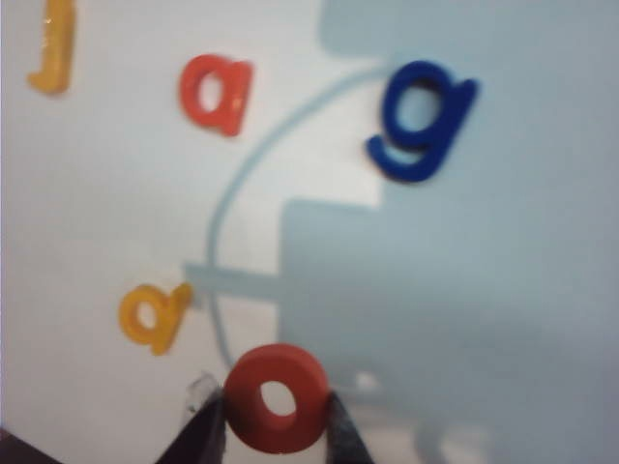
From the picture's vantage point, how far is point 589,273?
12.1 centimetres

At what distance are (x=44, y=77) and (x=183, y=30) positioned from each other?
54mm

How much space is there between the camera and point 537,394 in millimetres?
134

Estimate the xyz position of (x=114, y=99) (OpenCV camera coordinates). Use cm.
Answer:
(-6.7, -4.4, 14.8)

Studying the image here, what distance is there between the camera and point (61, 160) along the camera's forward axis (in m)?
0.16

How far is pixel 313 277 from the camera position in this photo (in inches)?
5.70

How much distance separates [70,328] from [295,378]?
0.419 feet

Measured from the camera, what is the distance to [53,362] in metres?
0.19

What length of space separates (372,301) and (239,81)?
0.08 m

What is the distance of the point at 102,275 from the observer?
0.17m

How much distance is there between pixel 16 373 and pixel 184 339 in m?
0.10

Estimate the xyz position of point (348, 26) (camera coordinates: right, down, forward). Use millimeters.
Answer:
(9, -56, 122)

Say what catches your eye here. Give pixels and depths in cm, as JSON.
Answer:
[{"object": "counter", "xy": [117, 193], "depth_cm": 15.8}]

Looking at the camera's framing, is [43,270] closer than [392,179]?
No

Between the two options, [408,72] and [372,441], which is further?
[372,441]

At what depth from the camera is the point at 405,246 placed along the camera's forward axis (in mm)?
133

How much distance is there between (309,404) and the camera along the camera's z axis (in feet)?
0.33
